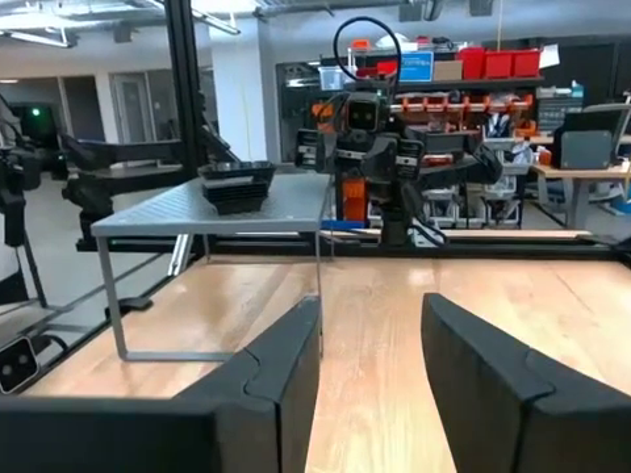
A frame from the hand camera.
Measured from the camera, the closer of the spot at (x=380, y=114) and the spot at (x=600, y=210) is the spot at (x=380, y=114).
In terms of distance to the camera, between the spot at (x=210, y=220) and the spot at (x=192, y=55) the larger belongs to the spot at (x=192, y=55).
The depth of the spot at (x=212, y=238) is 83 centimetres.
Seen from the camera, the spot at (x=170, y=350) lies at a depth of 49 centimetres.
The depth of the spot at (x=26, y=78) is 469 centimetres.
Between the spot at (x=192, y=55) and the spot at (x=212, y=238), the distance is 33 centimetres.
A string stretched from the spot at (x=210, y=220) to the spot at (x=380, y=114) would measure 31 centimetres.
